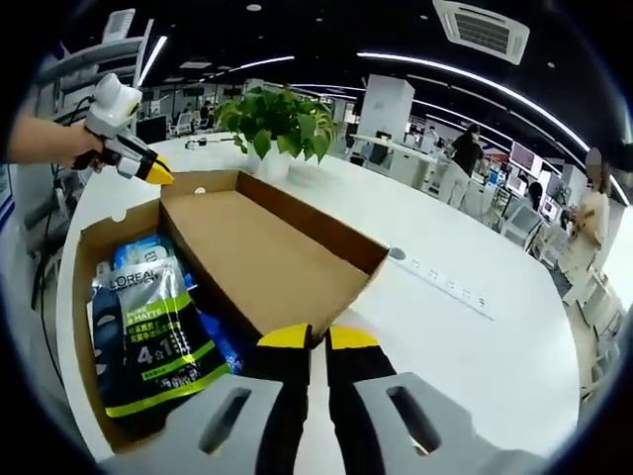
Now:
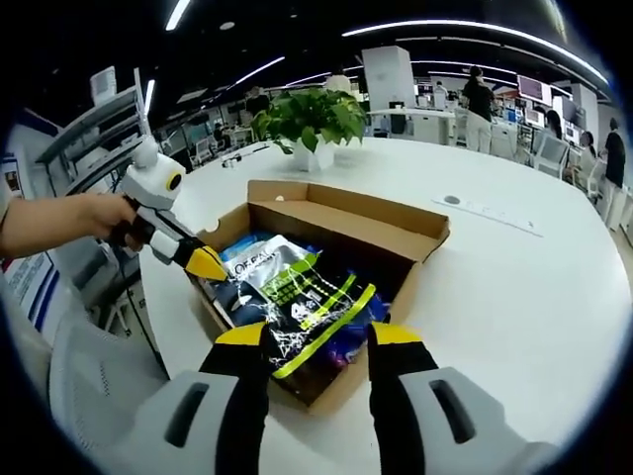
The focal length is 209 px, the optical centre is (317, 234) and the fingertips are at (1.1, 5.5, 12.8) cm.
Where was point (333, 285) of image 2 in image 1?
[188, 344]
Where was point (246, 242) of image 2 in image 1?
[149, 242]
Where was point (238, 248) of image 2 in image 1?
[140, 247]
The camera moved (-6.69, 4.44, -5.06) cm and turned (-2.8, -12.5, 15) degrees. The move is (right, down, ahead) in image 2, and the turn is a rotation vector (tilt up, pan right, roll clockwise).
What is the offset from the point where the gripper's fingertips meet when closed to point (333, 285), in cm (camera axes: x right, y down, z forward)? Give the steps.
In image 1: (188, 344)
Lens distortion: too large to triangulate
Estimated depth ≈ 19.8 cm
Right of the camera ≈ 1.6 cm
Down from the camera ≈ 5.0 cm
Offset = (right, down, depth) - fingertips = (1.6, 5.0, 19.8) - (1.1, 5.5, 12.8) = (0.5, -0.5, 7.0) cm
Would closing now pinch that exact spot? no
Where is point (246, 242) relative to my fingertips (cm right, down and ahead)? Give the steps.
In image 1: (149, 242)
Lens distortion: too large to triangulate
Estimated depth ≈ 34.2 cm
Right of the camera ≈ -12.1 cm
Down from the camera ≈ 1.5 cm
Offset = (right, down, depth) - fingertips = (-12.1, 1.5, 34.2) - (1.1, 5.5, 12.8) = (-13.2, -4.0, 21.4) cm
Would closing now pinch that exact spot? no
